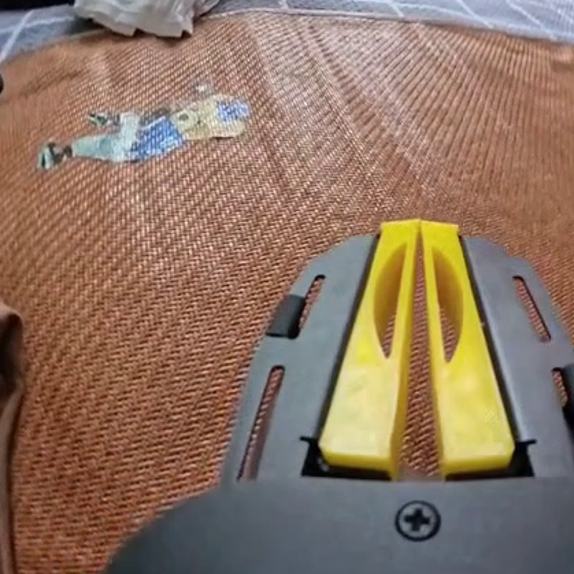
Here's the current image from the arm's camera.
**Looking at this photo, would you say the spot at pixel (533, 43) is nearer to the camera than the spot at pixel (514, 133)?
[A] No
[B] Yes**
A

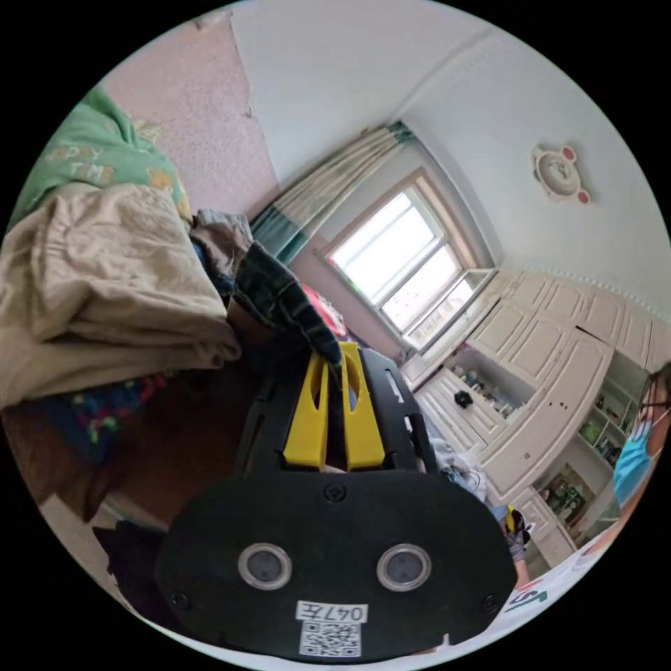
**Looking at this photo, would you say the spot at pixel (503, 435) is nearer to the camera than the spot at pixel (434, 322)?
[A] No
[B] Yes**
B

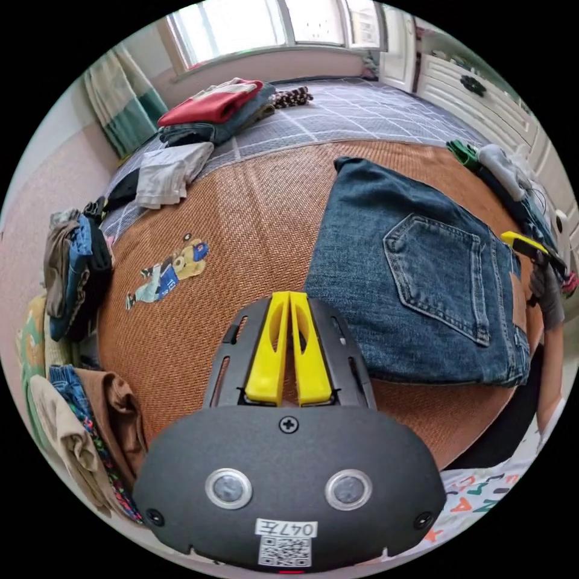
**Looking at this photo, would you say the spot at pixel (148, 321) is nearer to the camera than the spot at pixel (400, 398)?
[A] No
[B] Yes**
A

